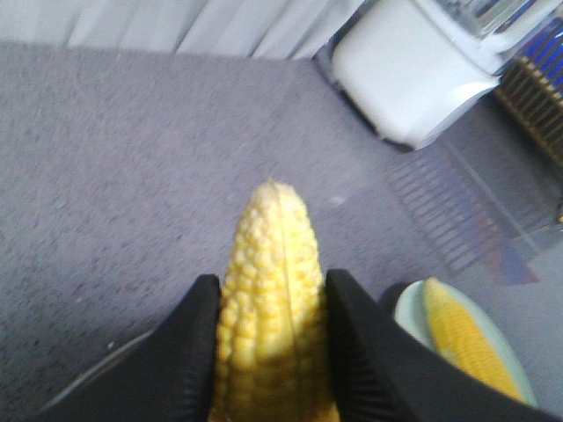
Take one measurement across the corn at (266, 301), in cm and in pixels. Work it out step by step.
True span ≈ 2.3 cm
Opposite edges: (221, 301), (325, 301)
Span in pixels = 325 − 221 = 104 px
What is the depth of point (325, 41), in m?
0.66
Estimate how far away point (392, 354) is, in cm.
7.4
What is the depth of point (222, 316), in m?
0.09
